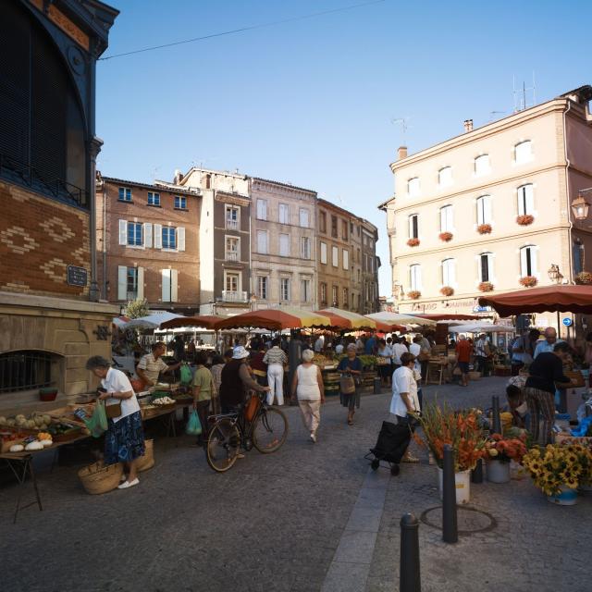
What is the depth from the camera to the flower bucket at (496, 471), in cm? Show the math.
Edges: (486, 471), (510, 471)
Real span parallel to the image plane: about 29.2 cm
Apparent span = 510 - 486 = 24 px
Focal length: about 520 px
Distance = focal length * real span / apparent span = 520 * 29.2 / 24 = 632.7 cm
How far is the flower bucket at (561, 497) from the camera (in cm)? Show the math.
Edges: (548, 496), (577, 496)
Real span parallel to the image plane: about 31.0 cm
Apparent span = 577 - 548 = 29 px
Distance = focal length * real span / apparent span = 520 * 31.0 / 29 = 555.9 cm
